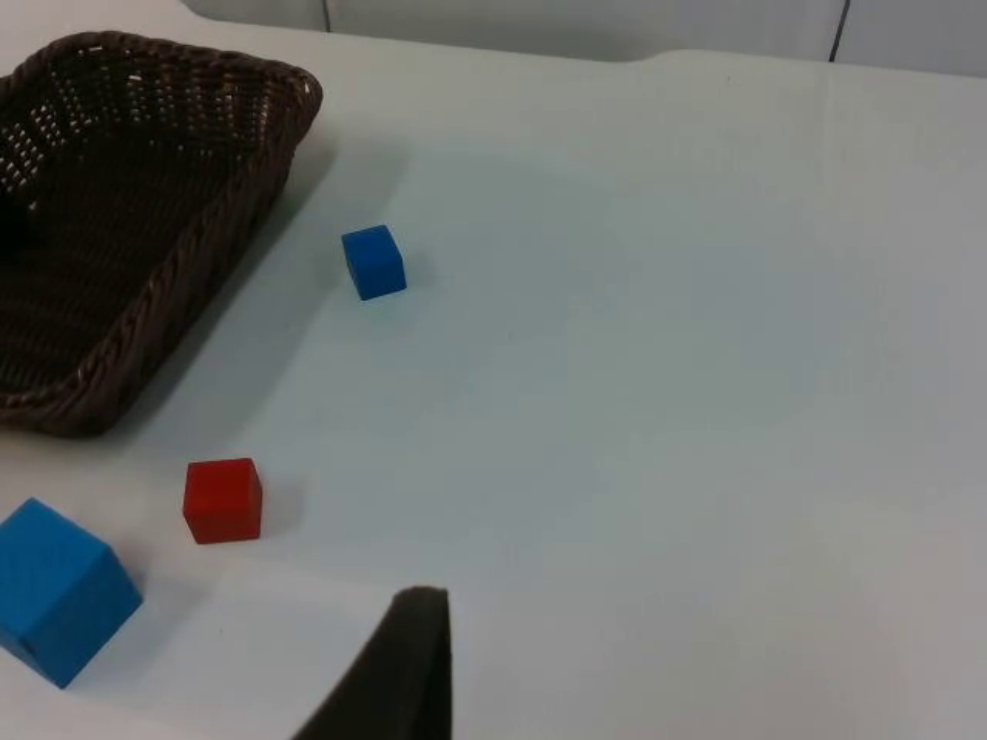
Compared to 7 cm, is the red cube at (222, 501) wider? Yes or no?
No.
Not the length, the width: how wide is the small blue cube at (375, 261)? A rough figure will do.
I'd estimate 3 cm.
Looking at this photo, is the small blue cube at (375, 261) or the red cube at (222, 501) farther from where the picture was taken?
The more distant is the small blue cube.
